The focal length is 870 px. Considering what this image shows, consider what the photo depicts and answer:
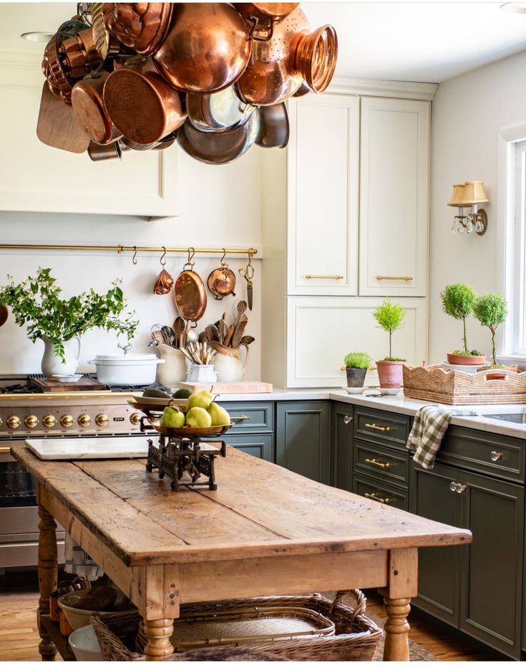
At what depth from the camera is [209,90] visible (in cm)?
208

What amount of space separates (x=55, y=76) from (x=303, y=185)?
235cm

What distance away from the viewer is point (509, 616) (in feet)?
10.3

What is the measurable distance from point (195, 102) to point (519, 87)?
7.97 ft

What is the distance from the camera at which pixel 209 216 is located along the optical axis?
5043 mm

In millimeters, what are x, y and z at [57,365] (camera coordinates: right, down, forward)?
(-1037, 161, 4402)

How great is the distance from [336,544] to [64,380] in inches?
110

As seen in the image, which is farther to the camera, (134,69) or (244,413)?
(244,413)

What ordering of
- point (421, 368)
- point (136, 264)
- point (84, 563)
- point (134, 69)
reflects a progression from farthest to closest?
point (136, 264) > point (421, 368) > point (84, 563) > point (134, 69)

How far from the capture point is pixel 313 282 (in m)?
4.73

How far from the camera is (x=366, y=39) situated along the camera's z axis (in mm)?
4086

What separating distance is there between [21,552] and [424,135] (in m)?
3.06

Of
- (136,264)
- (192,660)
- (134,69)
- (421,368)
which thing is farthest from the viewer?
(136,264)

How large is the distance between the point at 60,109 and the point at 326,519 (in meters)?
1.59

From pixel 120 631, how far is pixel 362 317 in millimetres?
2697

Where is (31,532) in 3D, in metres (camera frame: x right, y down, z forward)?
(-1.10, 0.94, 4.15)

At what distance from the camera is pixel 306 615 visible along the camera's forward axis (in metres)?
2.55

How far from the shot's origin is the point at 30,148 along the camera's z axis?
4348 millimetres

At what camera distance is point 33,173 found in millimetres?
4359

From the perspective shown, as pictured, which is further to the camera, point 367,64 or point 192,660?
point 367,64

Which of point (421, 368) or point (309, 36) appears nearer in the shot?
point (309, 36)

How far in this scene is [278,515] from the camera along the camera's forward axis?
80.8 inches

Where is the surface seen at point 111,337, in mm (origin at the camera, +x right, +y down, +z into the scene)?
(-843, 18, 4844)
